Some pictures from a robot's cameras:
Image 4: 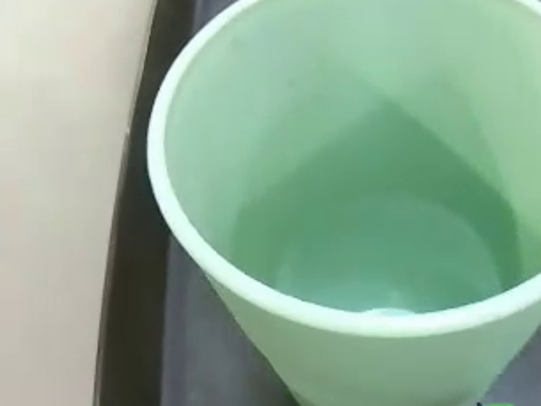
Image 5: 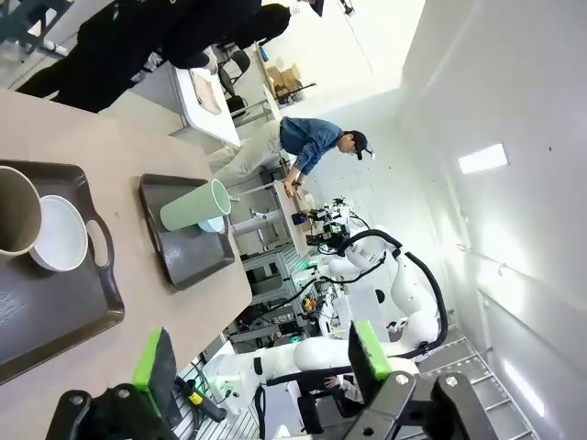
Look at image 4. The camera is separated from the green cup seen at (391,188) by 19 cm.
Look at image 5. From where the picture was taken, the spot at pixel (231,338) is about 261 cm away.
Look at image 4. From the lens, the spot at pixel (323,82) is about 16 cm away.
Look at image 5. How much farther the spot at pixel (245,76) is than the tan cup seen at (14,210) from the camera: 418 cm.
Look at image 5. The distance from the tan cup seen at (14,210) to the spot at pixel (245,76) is 471 cm.
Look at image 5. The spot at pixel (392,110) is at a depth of 481 cm.
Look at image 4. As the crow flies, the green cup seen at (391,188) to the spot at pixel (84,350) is 17 cm.
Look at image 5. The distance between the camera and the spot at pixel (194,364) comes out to 93 cm.
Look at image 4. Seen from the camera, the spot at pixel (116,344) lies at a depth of 25 cm.
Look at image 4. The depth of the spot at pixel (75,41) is 40 cm.
